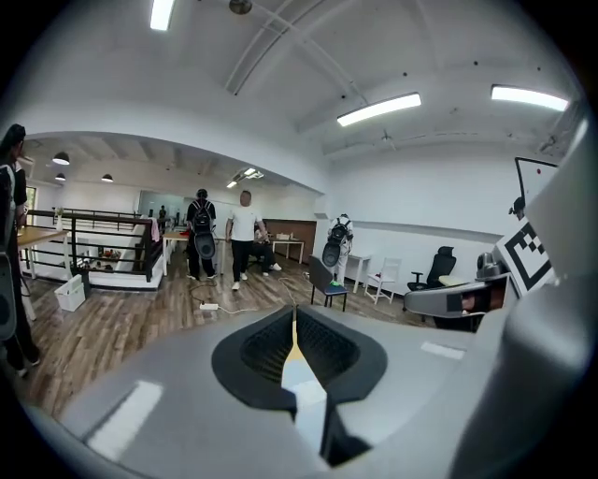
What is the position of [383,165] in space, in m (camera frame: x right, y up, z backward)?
(2.040, 1.704, -2.775)

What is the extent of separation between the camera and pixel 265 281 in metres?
2.802

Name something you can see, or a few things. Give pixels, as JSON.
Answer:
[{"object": "folder", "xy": [305, 391]}]

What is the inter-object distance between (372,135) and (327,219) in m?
2.383

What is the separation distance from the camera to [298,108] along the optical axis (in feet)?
7.459

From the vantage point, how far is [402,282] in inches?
97.57

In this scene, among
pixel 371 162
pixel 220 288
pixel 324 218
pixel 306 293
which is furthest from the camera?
pixel 324 218

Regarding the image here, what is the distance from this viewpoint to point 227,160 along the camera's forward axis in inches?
85.62

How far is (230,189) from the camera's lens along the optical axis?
634.6 centimetres

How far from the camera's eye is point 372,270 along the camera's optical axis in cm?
295.4

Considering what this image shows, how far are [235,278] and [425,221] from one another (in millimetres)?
3730

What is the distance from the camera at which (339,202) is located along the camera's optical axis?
361.2cm

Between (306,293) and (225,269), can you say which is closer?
(306,293)

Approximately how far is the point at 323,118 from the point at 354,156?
1.379 meters

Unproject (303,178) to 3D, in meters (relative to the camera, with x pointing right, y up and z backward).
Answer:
(0.167, 1.408, -3.166)

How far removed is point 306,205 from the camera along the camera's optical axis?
476.6 cm

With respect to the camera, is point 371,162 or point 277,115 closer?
point 277,115

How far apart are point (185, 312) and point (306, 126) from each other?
13.028 ft
